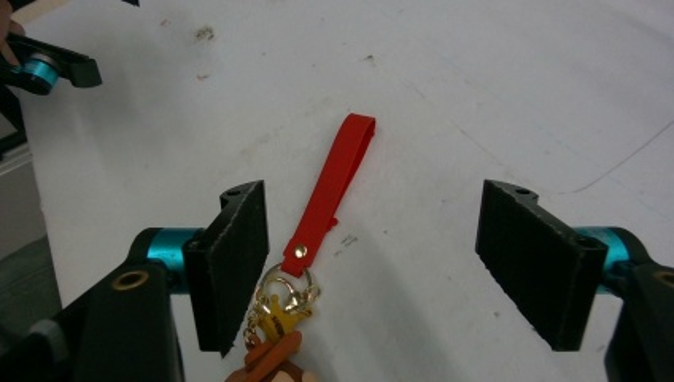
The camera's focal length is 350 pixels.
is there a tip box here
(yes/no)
No
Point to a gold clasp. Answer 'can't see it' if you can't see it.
(x=288, y=288)
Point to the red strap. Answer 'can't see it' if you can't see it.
(x=334, y=187)
